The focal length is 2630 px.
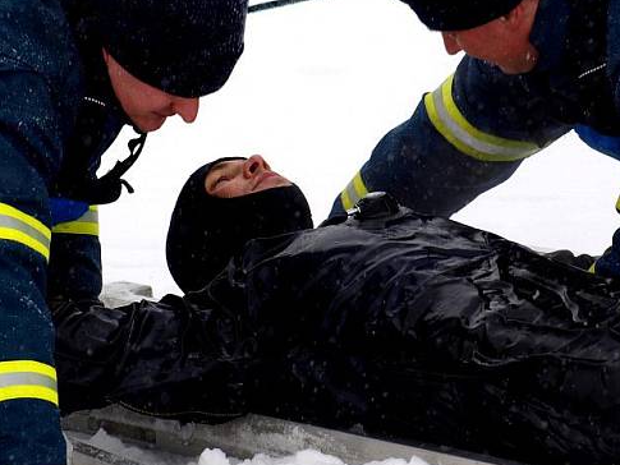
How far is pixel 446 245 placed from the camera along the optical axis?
18.4 ft

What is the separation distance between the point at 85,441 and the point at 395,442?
101 cm

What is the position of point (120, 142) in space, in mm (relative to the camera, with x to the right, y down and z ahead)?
(-1227, -584, 17078)

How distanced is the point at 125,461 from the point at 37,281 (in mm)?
608

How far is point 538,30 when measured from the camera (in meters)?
6.09

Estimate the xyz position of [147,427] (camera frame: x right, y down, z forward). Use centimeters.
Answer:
(-36, 44, 591)

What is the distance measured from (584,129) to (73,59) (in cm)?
191

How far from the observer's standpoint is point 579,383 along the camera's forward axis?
15.4ft

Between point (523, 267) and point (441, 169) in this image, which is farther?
point (441, 169)

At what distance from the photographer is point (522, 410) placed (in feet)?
15.8

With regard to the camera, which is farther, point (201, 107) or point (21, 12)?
point (201, 107)

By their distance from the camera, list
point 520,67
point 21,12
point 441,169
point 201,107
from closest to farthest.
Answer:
point 21,12 → point 520,67 → point 441,169 → point 201,107

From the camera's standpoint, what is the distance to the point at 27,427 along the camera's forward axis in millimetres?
4305

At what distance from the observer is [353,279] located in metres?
5.36

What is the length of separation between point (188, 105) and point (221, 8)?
43 centimetres

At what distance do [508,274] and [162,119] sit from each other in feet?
2.76

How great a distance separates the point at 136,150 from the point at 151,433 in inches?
26.2

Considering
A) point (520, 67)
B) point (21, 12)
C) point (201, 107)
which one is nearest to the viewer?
point (21, 12)

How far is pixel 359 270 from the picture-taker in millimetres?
5392

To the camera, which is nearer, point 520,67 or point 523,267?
point 523,267

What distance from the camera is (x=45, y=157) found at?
4900mm

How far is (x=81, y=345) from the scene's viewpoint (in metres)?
5.63

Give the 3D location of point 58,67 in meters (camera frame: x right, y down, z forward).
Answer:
(-0.49, -0.32, 5.13)
